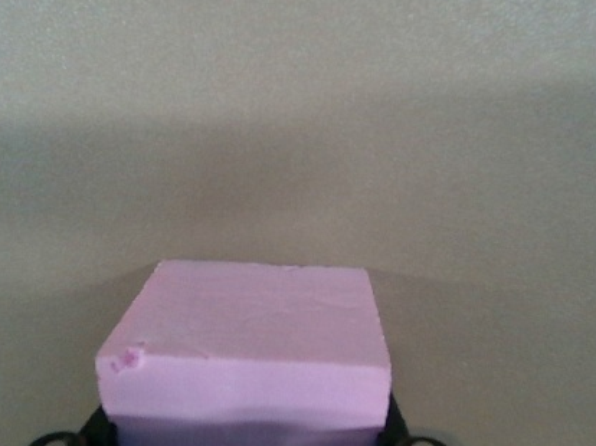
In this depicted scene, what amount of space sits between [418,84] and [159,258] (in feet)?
0.30

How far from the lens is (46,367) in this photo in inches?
7.19

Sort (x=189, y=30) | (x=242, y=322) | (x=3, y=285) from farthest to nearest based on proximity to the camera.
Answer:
(x=3, y=285)
(x=189, y=30)
(x=242, y=322)

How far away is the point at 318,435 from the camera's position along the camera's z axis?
0.395ft

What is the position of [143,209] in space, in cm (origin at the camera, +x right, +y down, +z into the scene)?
(-4.6, -0.4, 16.6)

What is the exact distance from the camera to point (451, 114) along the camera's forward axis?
6.17 inches

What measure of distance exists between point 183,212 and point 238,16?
0.06 meters

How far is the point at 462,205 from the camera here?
16.4cm

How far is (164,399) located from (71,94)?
0.09 meters

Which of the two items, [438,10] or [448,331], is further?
[448,331]

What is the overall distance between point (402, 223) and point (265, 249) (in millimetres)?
42

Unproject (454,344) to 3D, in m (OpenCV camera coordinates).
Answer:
(0.049, 0.038, 0.177)

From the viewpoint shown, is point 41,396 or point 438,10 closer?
point 438,10

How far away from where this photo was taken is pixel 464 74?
6.04 inches

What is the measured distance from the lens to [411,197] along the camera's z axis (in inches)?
6.46

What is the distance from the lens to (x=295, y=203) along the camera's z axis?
16.5 centimetres

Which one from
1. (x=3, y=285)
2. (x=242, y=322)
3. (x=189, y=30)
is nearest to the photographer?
(x=242, y=322)

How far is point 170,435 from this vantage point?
121 mm

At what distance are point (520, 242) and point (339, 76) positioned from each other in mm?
73

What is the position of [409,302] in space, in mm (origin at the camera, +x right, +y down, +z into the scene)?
(34, 24, 173)

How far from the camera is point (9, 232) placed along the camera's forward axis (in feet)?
0.56

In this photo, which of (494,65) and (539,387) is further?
(539,387)
